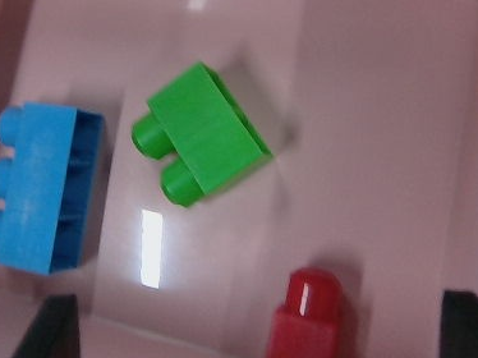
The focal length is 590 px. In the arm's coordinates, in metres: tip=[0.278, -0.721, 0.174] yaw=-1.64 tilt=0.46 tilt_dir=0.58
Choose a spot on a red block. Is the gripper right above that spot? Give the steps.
Red block: pixel (302, 350)
Spot straight below the gripper: (325, 276)
Error right in the picture ≈ -0.012 m
Error up in the picture ≈ -0.034 m
Picture right, in the arm's axes = (cos(yaw), sin(yaw)) = (cos(-1.64), sin(-1.64)) = (-0.069, -0.998)
Picture up, in the arm's axes = (-sin(yaw), cos(yaw)) = (0.998, -0.069)
Move = error right × picture right + error up × picture up = -0.012 × (-0.069, -0.998) + (-0.034) × (0.998, -0.069) = (-0.033, 0.014) m
New position = tip + move = (0.278, -0.721) + (-0.033, 0.014) = (0.245, -0.707) m
Distance to move = √((-0.033)² + 0.014²) = 0.036 m
Lined up (within 0.02 m)? 0.036 ≥ 0.02, so no
